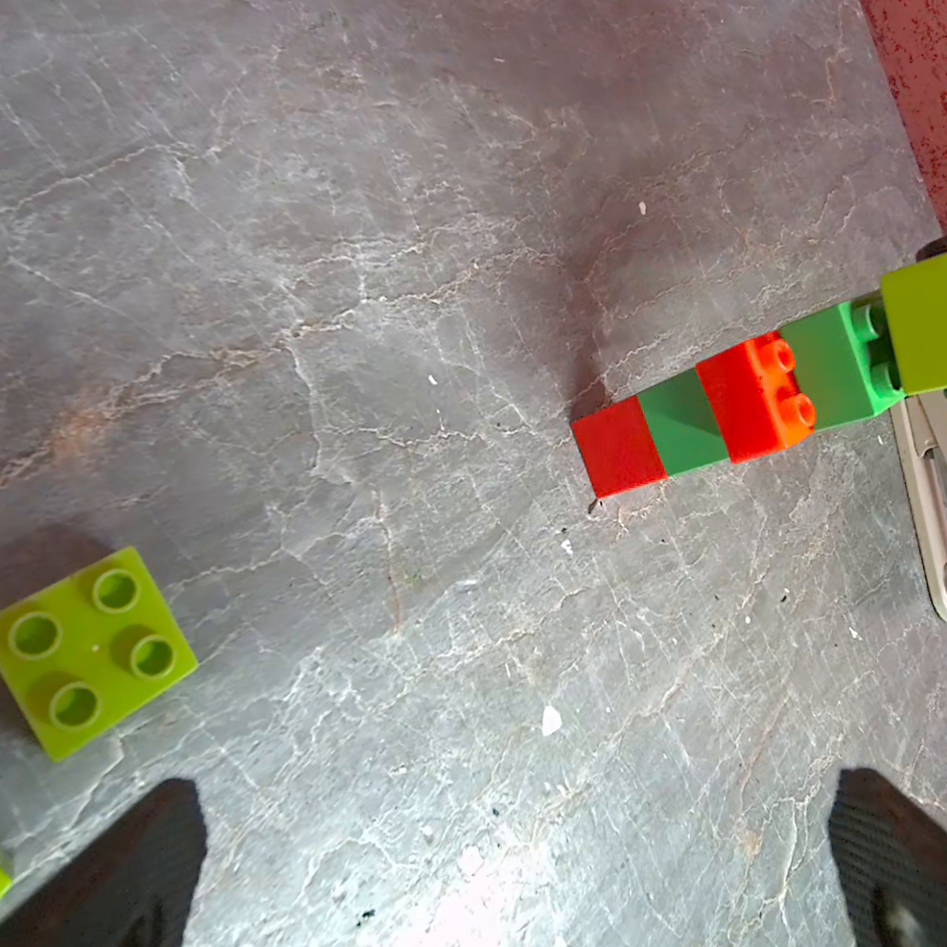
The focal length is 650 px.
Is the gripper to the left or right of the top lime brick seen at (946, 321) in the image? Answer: Left
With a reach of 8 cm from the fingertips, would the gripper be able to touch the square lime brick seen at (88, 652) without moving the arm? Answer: No
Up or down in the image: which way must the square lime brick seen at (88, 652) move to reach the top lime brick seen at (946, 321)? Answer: Up
